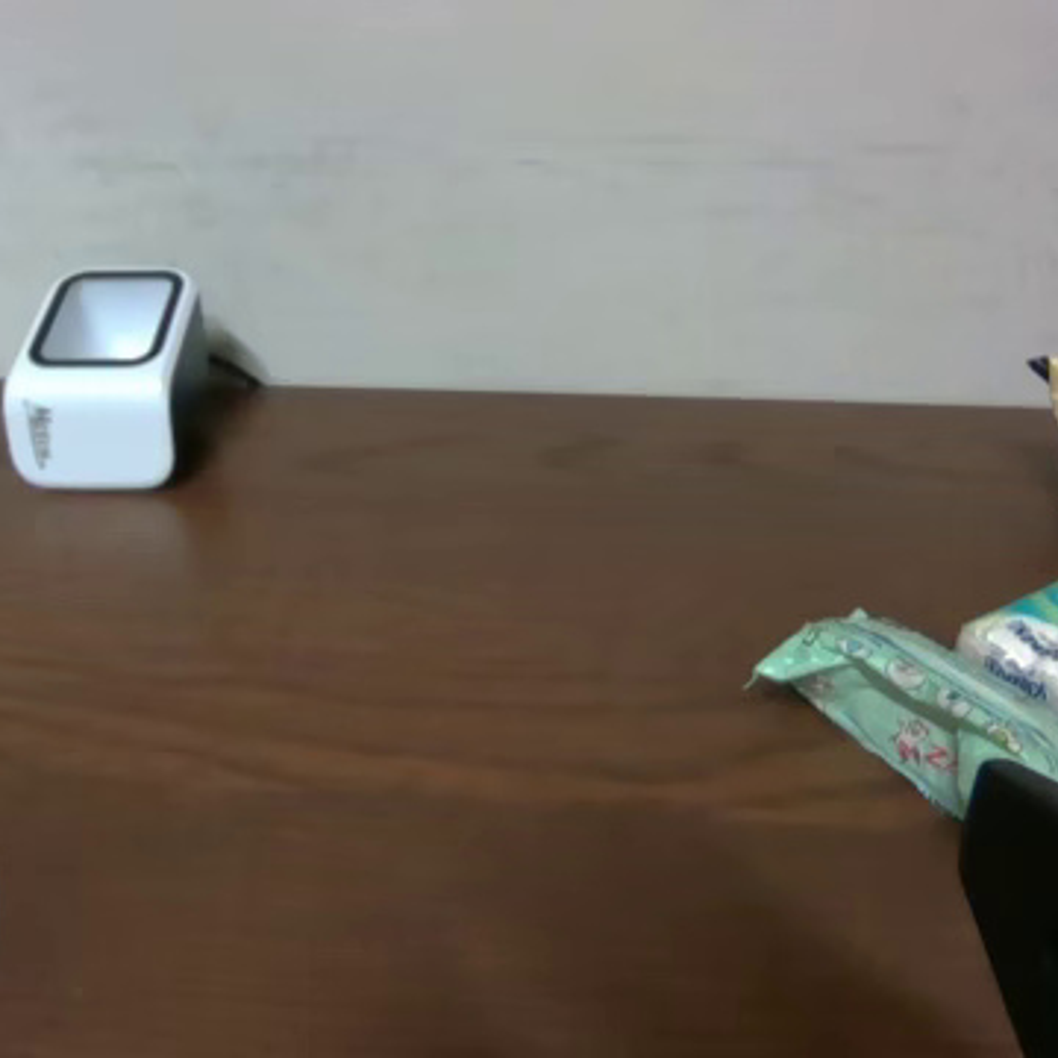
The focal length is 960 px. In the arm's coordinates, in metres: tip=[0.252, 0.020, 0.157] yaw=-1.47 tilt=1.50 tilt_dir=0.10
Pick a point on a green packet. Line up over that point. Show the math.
Green packet: at (941, 715)
Spot straight below the gripper: below the image
Offset right in the image ~ 0.152 m
Offset up in the image ~ 0.167 m
Image right, in the arm's axes = (cos(yaw), sin(yaw)) = (cos(-1.47), sin(-1.47)) = (0.101, -0.995)
Image up, in the arm's axes = (-sin(yaw), cos(yaw)) = (0.995, 0.101)
Move = offset right * image right + offset up * image up = 0.152 * (0.101, -0.995) + 0.167 * (0.995, 0.101) = (0.182, -0.134) m
Goal = tip + move = (0.252, 0.020) + (0.182, -0.134) = (0.434, -0.114) m
Length of the move = sqrt(0.182**2 + (-0.134)**2) = 0.226 m
Already lined up (within 0.02 m)? 0.226 >= 0.02, so no
